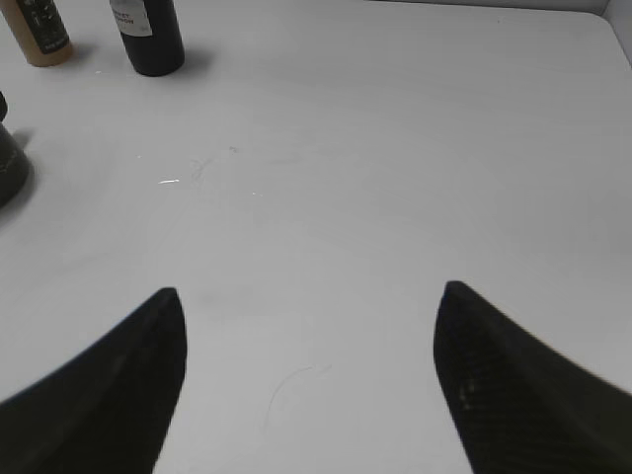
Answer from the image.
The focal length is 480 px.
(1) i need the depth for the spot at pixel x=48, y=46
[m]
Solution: 0.524
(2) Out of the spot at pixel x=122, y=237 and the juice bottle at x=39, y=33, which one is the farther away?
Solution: juice bottle at x=39, y=33
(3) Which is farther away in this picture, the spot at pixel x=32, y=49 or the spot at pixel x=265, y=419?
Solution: spot at pixel x=32, y=49
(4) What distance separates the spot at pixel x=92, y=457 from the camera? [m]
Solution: 0.071
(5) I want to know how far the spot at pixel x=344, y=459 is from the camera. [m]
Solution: 0.288
